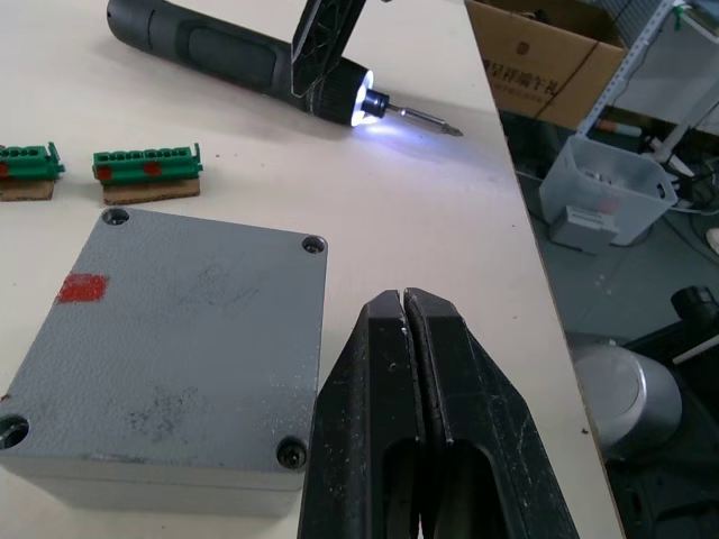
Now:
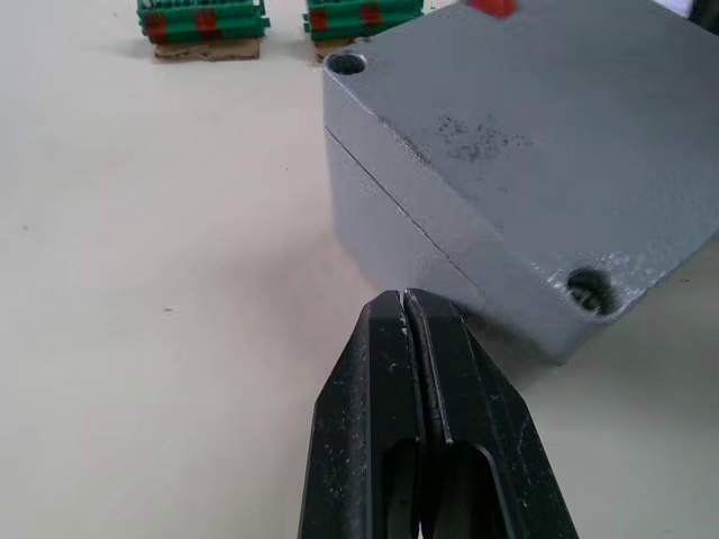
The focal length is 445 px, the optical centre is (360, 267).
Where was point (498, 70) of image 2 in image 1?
[174, 264]
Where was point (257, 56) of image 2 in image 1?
[49, 197]
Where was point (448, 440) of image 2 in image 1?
on the gripper
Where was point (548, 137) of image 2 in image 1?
[196, 316]
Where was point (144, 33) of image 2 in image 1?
out of view
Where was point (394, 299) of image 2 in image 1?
on the gripper
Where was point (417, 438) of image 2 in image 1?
on the gripper
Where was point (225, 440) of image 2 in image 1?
out of view
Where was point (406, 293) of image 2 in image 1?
on the gripper
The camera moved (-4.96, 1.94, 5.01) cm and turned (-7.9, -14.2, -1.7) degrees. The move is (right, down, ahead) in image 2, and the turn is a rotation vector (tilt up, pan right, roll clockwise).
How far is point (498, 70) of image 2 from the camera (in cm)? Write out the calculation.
Match in image 1: (174, 264)
Lens distortion: small
With the camera's turn undone = (174, 264) rotated by (7.9, 14.2, 1.7) degrees = (294, 201)
Parallax in x = 294 - 498 = -204 px
Pixels from centre = 294 - 360 = -66 px
Depth = (focal length * move right - pixels from centre * move ahead) / parallax = (445 * (-4.96) - (-66) * 5.01) / (-204) = (-2207.2 - (-330.66)) / (-204) = -1876.54 / (-204) = 9.2 cm
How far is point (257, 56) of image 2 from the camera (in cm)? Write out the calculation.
Match in image 1: (49, 197)
Lens distortion: small
With the camera's turn undone = (49, 197) rotated by (7.9, 14.2, 1.7) degrees = (188, 138)
Parallax in y = 138 - 56 = 82 px
Pixels from centre = 138 - 267 = -129 px
Depth = (focal length * move down - pixels from centre * move ahead) / parallax = (445 * 1.94 - (-129) * 5.01) / 82 = (863.3 - (-646.29)) / 82 = 1509.59 / 82 = 18.4 cm
